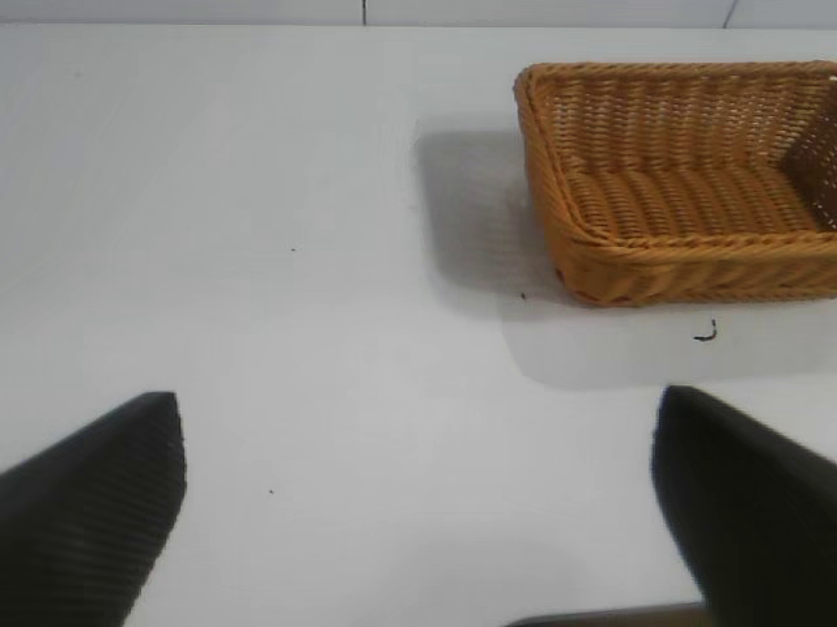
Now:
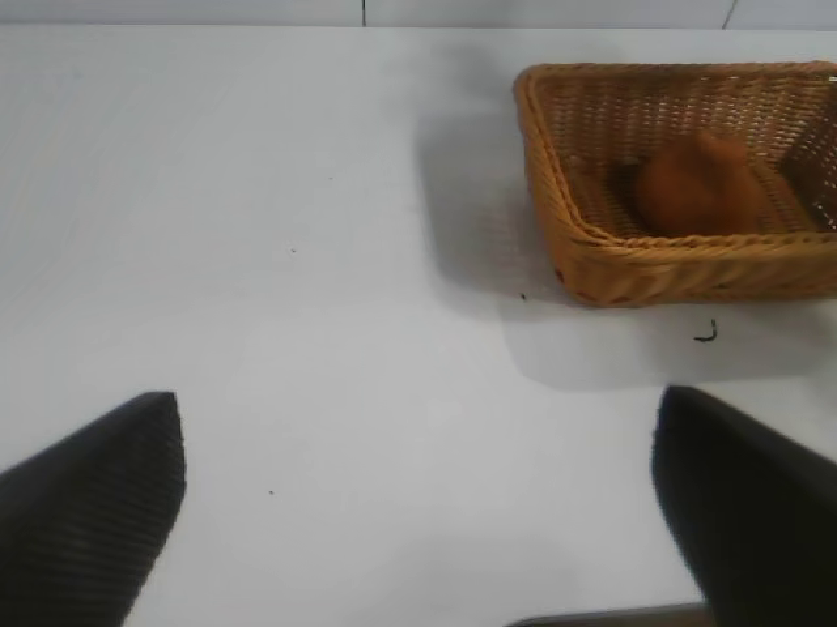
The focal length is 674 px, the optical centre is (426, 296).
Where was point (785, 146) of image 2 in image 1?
[786, 146]
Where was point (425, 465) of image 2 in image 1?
[425, 465]
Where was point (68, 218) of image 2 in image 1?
[68, 218]
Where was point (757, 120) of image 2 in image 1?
[758, 120]
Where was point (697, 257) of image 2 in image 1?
[697, 258]
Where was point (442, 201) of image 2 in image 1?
[442, 201]
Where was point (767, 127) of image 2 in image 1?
[768, 126]
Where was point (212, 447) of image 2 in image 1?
[212, 447]
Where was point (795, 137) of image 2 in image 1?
[796, 137]
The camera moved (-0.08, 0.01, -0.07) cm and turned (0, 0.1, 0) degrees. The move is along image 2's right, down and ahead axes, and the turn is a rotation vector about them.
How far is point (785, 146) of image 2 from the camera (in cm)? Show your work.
In image 1: (786, 146)
Lens distortion: small
Without the rotation = (786, 146) rotated by (0, -0.1, 0) degrees = (784, 146)
Parallax in x = 784 - 785 = -1 px, too small to triangulate
Estimated depth ≈ 56.4 cm
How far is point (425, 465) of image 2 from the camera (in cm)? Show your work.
In image 1: (425, 465)
Lens distortion: small
Without the rotation = (425, 465) rotated by (0, -0.1, 0) degrees = (424, 465)
Parallax in x = 424 - 425 = -1 px, too small to triangulate
Estimated depth ≈ 39.3 cm
